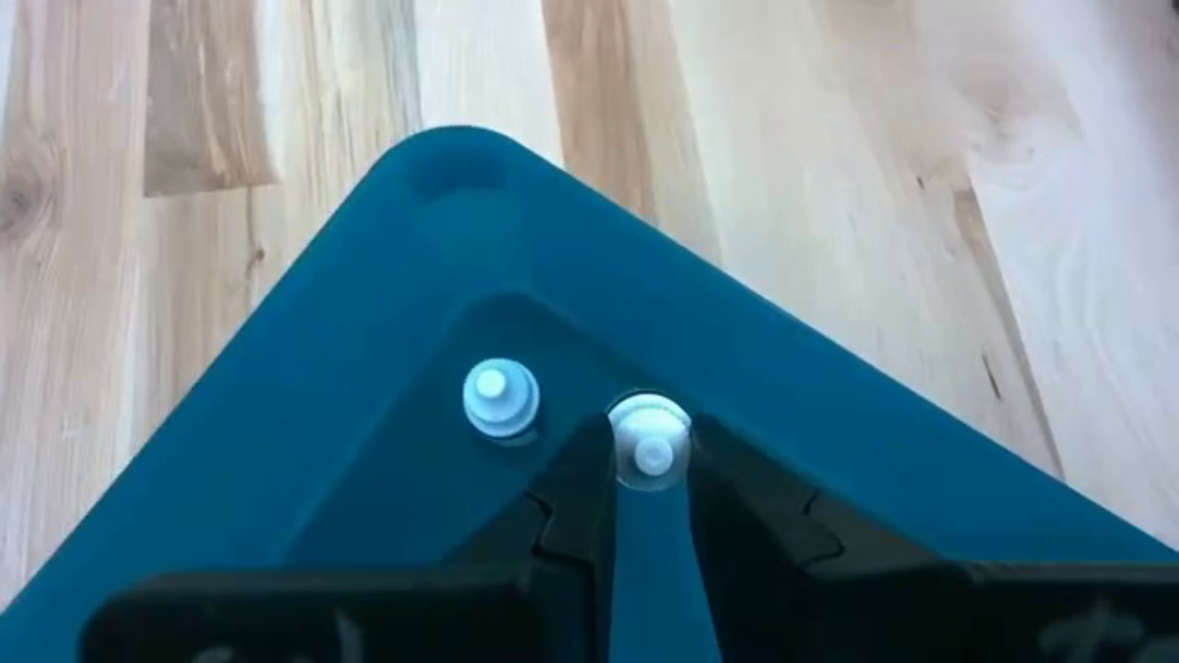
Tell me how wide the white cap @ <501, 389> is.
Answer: around 0.7 inches
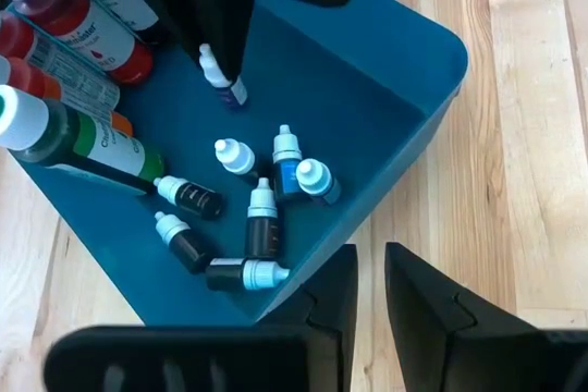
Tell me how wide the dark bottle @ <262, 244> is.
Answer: around 0.7 inches
